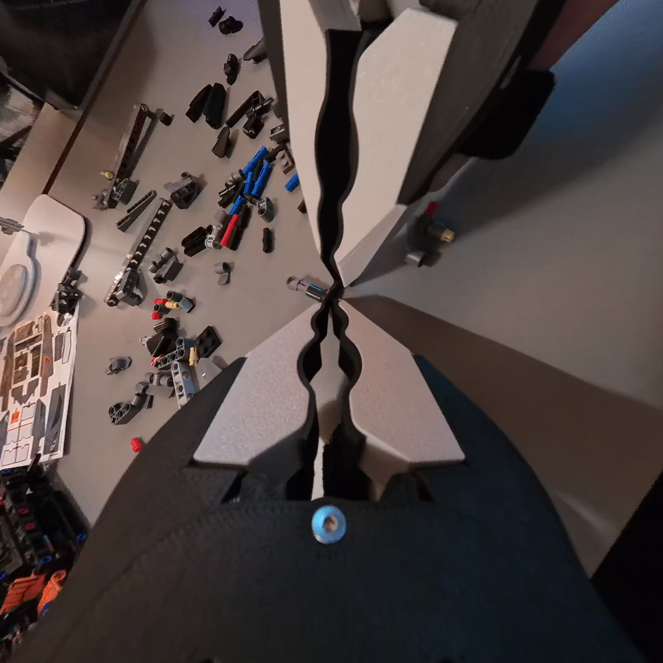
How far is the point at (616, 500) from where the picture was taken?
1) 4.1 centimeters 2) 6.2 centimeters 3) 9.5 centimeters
3
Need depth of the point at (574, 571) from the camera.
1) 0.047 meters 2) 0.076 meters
1
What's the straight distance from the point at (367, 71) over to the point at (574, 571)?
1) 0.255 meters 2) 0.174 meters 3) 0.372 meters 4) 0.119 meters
4
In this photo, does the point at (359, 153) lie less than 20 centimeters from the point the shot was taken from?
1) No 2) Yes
2
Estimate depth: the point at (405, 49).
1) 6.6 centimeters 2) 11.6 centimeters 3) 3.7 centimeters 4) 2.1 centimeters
1
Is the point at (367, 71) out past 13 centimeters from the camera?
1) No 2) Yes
1
